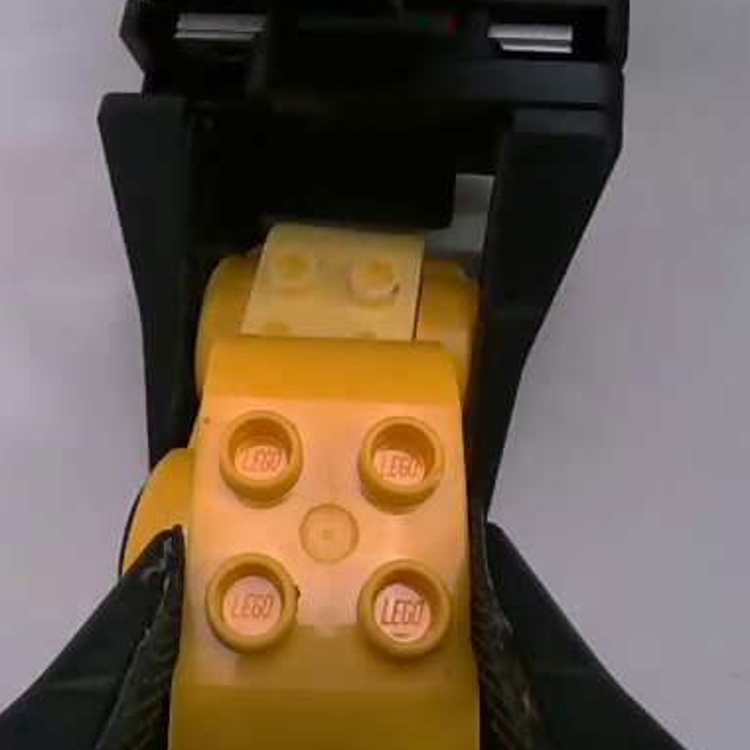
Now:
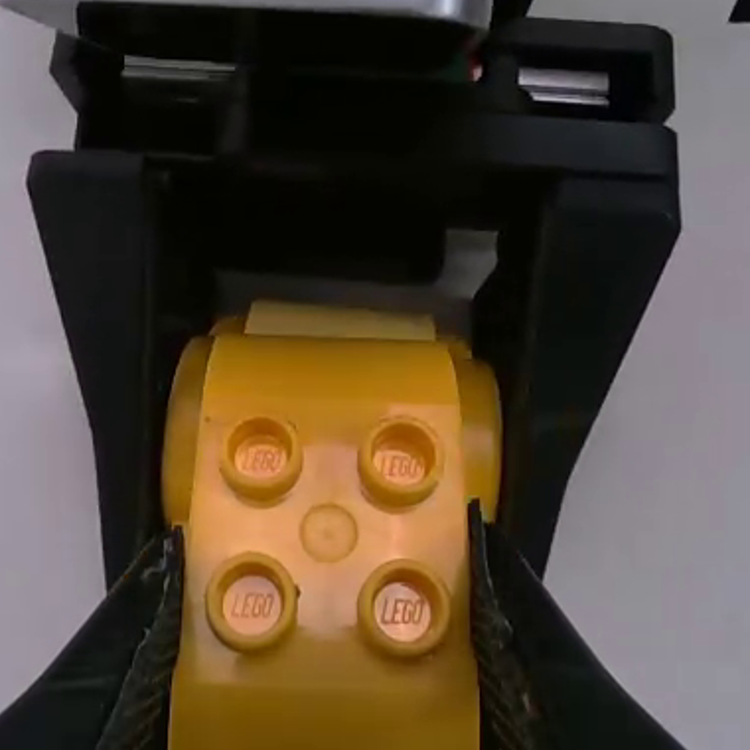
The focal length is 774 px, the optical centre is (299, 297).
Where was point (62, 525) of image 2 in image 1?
[134, 455]
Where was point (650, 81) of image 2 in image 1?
moved
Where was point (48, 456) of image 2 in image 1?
[119, 400]
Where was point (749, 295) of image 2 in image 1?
[727, 256]
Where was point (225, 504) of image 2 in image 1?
moved
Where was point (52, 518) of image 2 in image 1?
[125, 449]
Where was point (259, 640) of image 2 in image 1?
moved
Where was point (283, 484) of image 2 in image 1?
moved
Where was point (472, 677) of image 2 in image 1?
on the gripper
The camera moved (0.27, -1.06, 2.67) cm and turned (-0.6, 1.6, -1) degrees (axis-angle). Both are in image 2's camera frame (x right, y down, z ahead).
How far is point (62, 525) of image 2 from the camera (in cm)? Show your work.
In image 1: (134, 455)
Lens distortion: small
With the camera's turn undone = (134, 455) rotated by (0.6, -1.6, 1) degrees = (109, 444)
Disparity in y = 444 - 525 = -81 px
Pixels from centre = 444 - 297 = 147 px
Depth = (focal length × move down - pixels from centre × move ahead) / disparity = (774 × (-1.06) - 147 × 2.67) / (-81) = (-820.44 - 392.49) / (-81) = -1212.93 / (-81) = 15.0 cm
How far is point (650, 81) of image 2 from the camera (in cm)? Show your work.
In image 1: it moved, so can't triangulate
Depth by eye ≈ 11.9 cm
